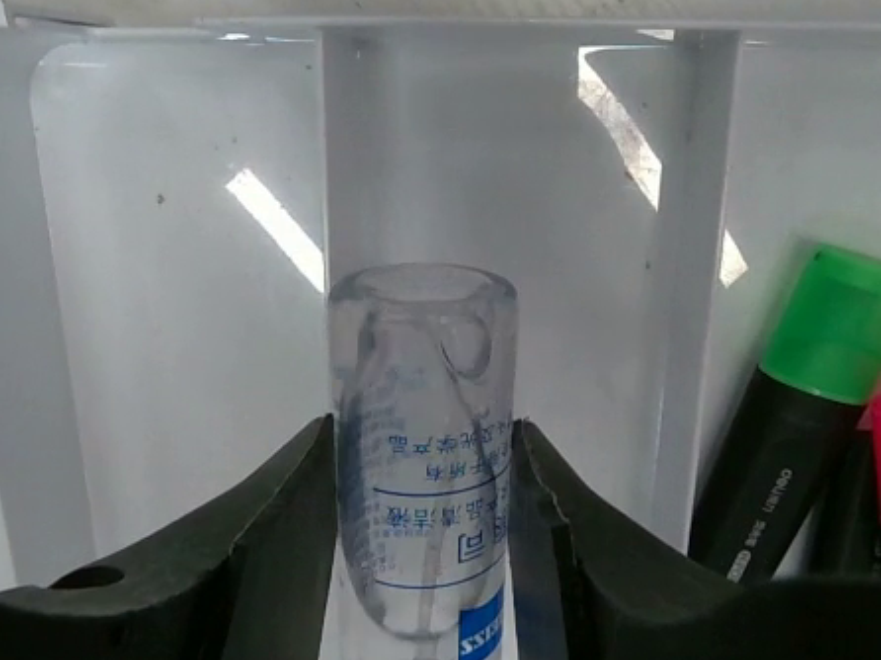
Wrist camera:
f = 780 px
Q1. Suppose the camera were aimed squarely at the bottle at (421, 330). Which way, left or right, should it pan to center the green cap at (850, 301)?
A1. Right.

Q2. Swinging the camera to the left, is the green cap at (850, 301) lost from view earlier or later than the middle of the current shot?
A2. Earlier.

